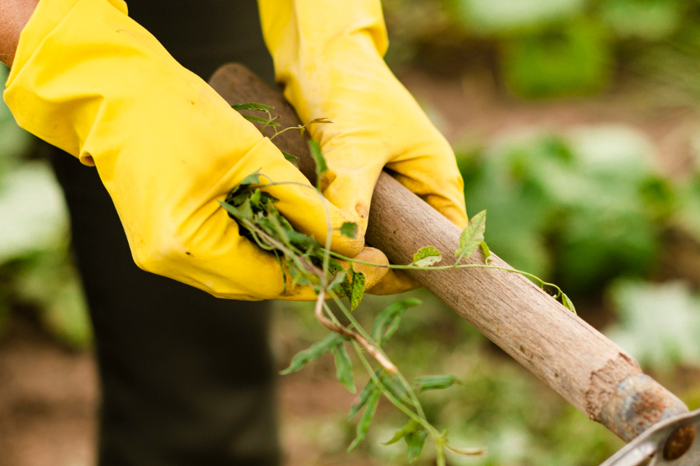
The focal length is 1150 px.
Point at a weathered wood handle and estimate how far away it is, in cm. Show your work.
Position in the image: (490, 293)
Edges: (217, 73), (653, 422)
Span in the image = √((653 − 217)² + (422 − 73)²) = 558 px
Physical span ≈ 35.9 cm
Depth = focal length × physical span ÷ span in the image = 1150 × 35.9 ÷ 558 = 74.0 cm
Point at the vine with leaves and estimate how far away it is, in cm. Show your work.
Position in the image: (350, 295)
Edges: (236, 106), (463, 451)
Span in the image = √((463 − 236)² + (451 − 106)²) = 413 px
Physical span ≈ 27.2 cm
Depth = focal length × physical span ÷ span in the image = 1150 × 27.2 ÷ 413 = 75.7 cm
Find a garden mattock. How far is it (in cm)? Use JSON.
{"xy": [585, 367], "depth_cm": 70.6}
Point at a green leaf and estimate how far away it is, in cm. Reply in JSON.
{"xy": [676, 322], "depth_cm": 147.0}
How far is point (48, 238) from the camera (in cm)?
178.0
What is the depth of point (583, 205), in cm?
187.3
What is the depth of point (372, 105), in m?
0.873
